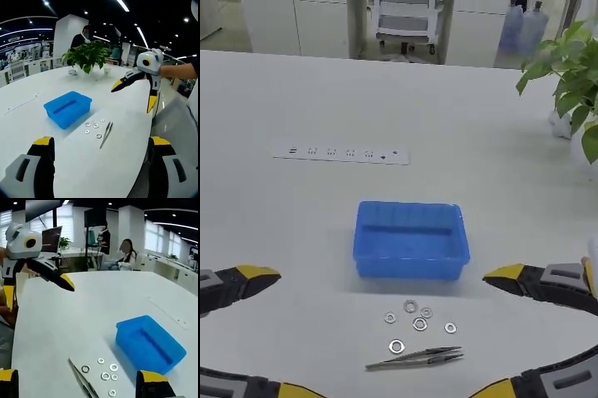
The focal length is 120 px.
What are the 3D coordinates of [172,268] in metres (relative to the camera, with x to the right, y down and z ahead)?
(1.960, -0.870, 2.783)

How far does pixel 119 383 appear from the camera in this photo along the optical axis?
0.669 feet

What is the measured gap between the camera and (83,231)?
4024 millimetres

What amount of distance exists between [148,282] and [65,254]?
1.739 metres

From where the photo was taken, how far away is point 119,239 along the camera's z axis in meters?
4.174

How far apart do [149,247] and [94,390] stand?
5841mm

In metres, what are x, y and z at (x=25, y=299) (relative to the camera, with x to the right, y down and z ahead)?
(-0.324, -0.009, 0.480)

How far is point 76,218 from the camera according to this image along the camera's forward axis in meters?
3.747

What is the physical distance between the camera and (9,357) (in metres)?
0.239

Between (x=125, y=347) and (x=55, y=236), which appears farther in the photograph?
(x=55, y=236)

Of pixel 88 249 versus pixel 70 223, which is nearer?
pixel 88 249

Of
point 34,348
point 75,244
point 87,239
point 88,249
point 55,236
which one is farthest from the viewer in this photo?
point 75,244

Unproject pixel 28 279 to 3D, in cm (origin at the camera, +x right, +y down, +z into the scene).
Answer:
(-46.3, -14.5, 73.0)

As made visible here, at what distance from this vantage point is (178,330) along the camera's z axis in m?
0.382

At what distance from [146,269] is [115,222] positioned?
247.0cm

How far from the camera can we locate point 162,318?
0.442 meters

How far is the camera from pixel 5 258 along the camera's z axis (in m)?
0.205

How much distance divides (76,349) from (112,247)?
16.069 feet

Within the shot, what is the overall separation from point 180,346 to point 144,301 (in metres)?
0.329

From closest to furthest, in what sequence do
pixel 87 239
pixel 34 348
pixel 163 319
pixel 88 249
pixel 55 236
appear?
pixel 34 348 → pixel 163 319 → pixel 55 236 → pixel 87 239 → pixel 88 249

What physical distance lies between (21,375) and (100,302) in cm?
38.8

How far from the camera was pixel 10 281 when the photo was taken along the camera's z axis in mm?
182

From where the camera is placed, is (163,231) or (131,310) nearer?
(131,310)
